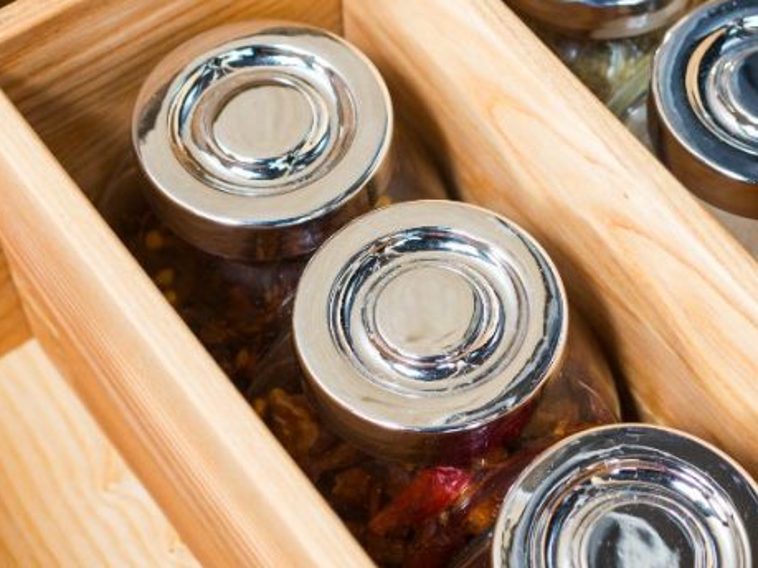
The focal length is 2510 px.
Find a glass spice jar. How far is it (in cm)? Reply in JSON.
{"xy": [430, 378], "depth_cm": 53.6}
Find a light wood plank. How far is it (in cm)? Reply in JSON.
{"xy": [246, 504], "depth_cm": 52.8}
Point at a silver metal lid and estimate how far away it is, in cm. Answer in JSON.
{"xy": [633, 567], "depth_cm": 53.0}
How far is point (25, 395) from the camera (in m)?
0.64
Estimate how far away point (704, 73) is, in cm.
58.6
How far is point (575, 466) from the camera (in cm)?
54.1
